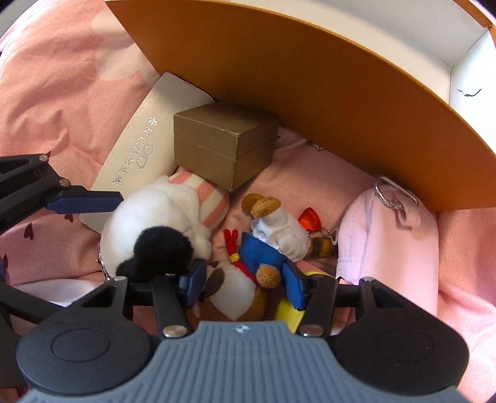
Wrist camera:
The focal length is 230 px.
If you cut the picture in two and binned the half with the pink pouch, which half, right or left, did you bin?
a: left
b: right
Answer:
b: right
Looking at a transparency of this image from the side where it reads correctly, is the pink pouch to the right or left?
a: right
b: left
Answer:
a: right
